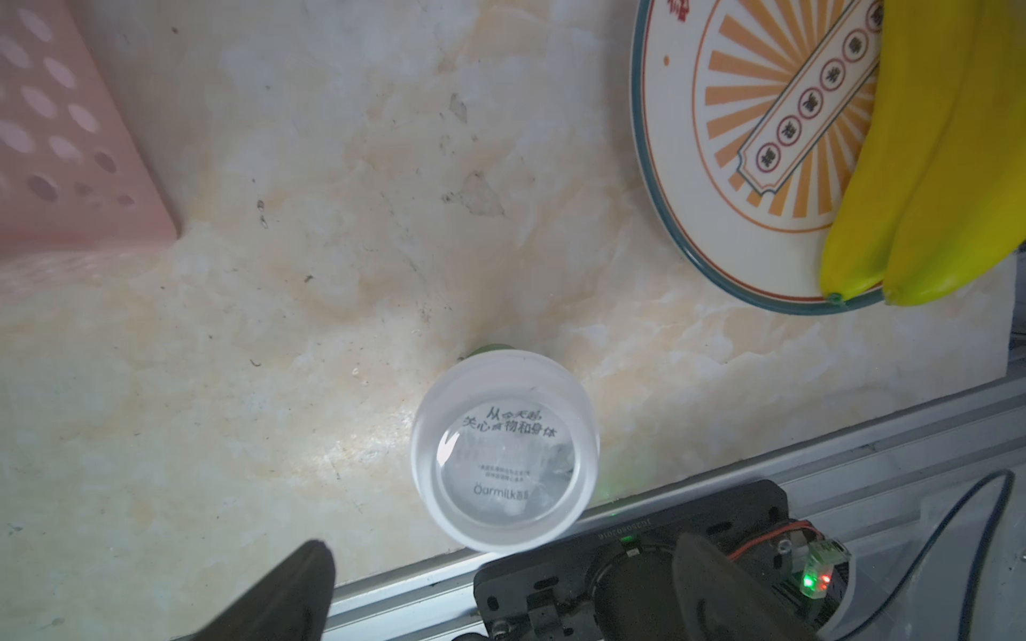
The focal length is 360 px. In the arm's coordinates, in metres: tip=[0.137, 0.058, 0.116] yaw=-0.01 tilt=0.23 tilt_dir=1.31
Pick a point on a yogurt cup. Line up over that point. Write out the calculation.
Yogurt cup: at (501, 460)
Where the gripper would land: (504, 471)
Offset right in the image ≈ -0.001 m
Offset up in the image ≈ 0.004 m
Image right, in the arm's axes = (cos(yaw), sin(yaw)) = (cos(-0.01), sin(-0.01)) = (1.000, -0.010)
Image up, in the arm's axes = (-sin(yaw), cos(yaw)) = (0.010, 1.000)
Move = offset right × image right + offset up × image up = -0.001 × (1.000, -0.010) + 0.004 × (0.010, 1.000) = (-0.001, 0.004) m
Target = tip + move = (0.137, 0.058) + (-0.001, 0.004) = (0.136, 0.062) m
Distance to move = √((-0.001)² + 0.004²) = 0.004 m
Lined up before moving (within 0.02 m)? 0.004 < 0.02, so yes
